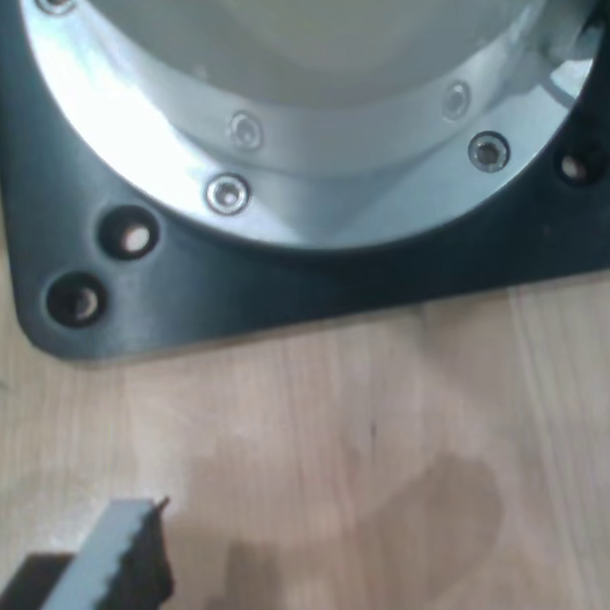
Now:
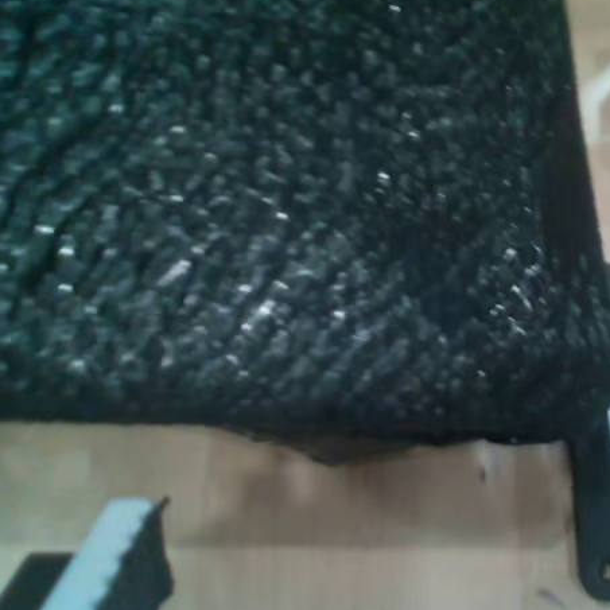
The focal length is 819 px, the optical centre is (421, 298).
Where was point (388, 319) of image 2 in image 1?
out of view
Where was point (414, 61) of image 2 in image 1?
out of view
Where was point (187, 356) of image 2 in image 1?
out of view
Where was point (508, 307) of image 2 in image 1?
out of view
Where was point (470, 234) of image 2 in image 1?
out of view
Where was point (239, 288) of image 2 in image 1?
out of view
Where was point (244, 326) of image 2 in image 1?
out of view
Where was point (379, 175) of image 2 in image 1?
out of view
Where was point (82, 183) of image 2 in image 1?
out of view
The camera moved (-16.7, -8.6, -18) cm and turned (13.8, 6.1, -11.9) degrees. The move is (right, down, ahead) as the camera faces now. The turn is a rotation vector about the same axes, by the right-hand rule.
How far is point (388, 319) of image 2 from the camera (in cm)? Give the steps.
Match in image 1: out of view, so can't triangulate
Depth ~ 25.1 cm
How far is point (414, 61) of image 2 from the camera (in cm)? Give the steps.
Match in image 1: out of view, so can't triangulate
Depth ~ 29.1 cm
